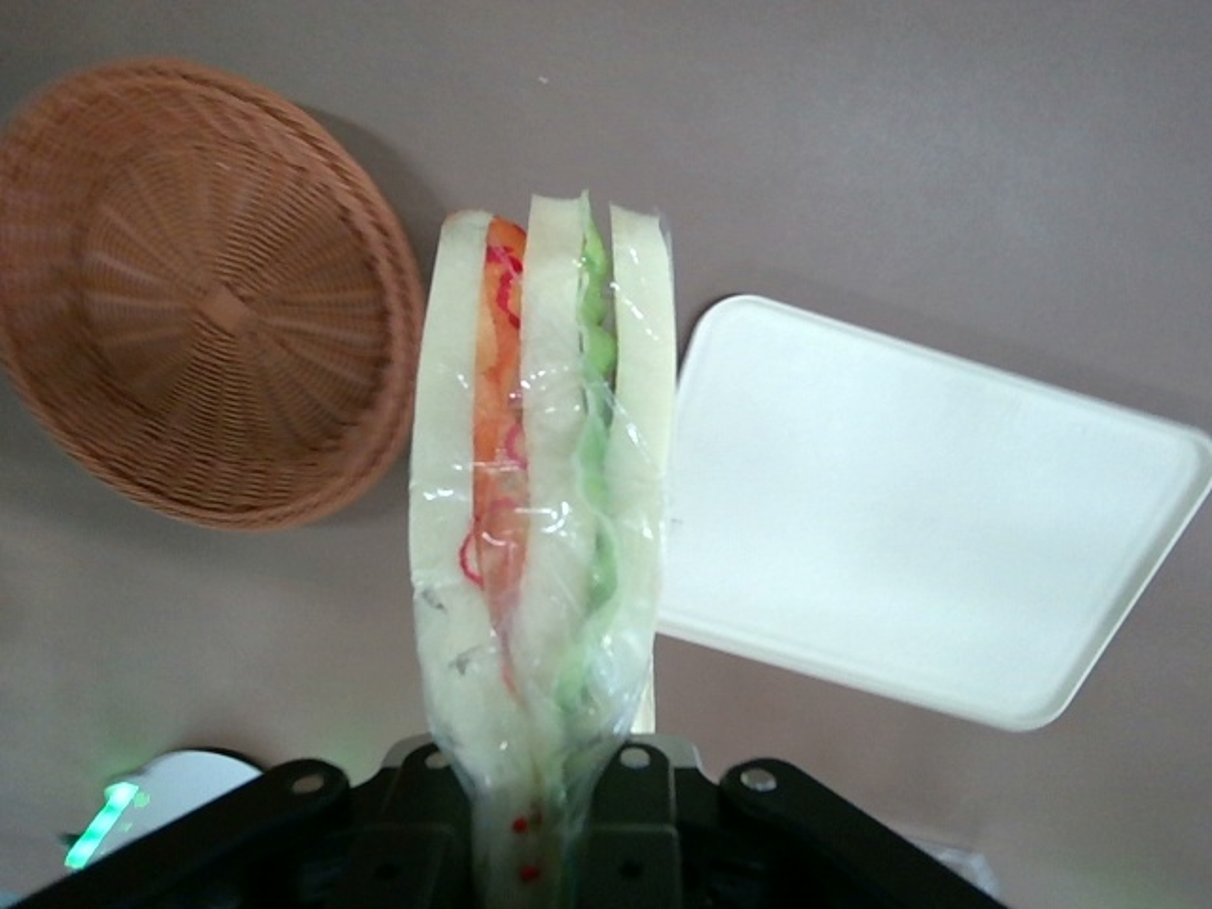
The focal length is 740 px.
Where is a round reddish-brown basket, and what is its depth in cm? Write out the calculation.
Position in the image: (213, 302)
Endpoints: (212, 69), (212, 525)
Size in the image = 525 − 69 = 456 px
True size ≈ 28.6 cm
Distance from the camera = focal length × true size ÷ size in the image = 740 × 28.6 ÷ 456 = 46.4 cm
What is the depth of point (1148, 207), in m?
0.452
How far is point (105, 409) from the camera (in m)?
0.514
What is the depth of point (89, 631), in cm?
62.3
